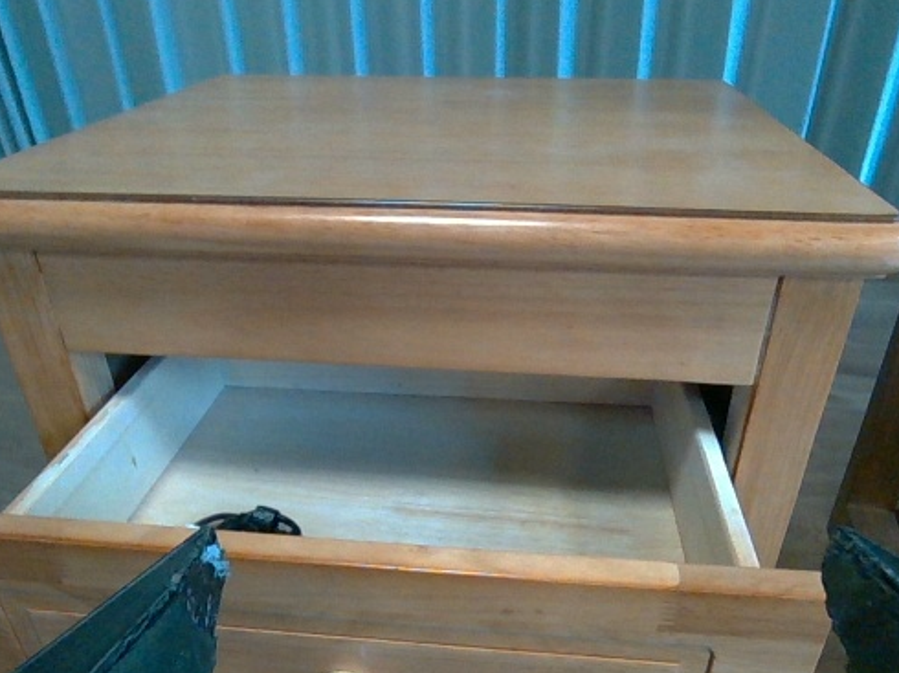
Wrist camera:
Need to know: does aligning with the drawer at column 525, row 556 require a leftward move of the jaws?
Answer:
Nope.
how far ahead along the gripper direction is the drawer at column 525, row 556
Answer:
12.6cm ahead.
